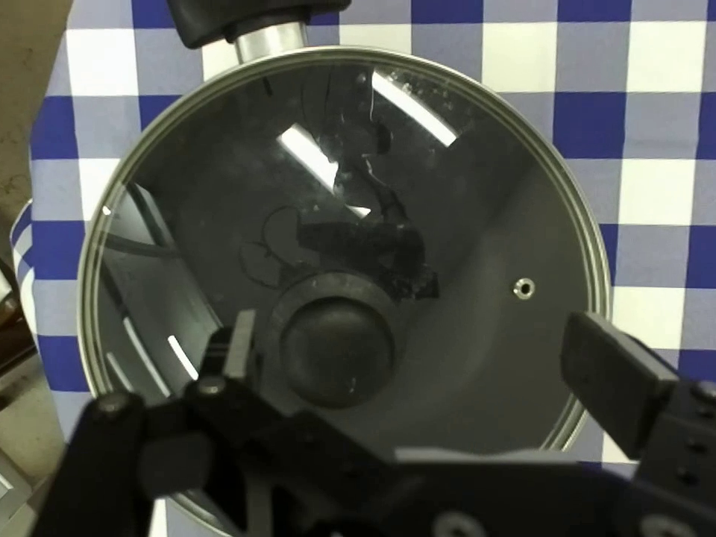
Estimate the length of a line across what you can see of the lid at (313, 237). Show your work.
Actual span ≈ 22.7 cm
Endpoints: (108, 193), (607, 301)
Span in the image = √((607 - 108)² + (301 - 193)²) = 511 px
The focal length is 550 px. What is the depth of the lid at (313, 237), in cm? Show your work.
Depth = focal length × actual span / span in the image = 550 × 22.7 / 511 = 24.4 cm
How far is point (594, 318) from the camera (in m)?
0.149
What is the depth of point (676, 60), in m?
0.324
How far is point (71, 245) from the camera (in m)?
0.368
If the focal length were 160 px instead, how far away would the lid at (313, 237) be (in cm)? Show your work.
Depth = focal length × actual span / span in the image = 160 × 22.7 / 511 = 7.1 cm
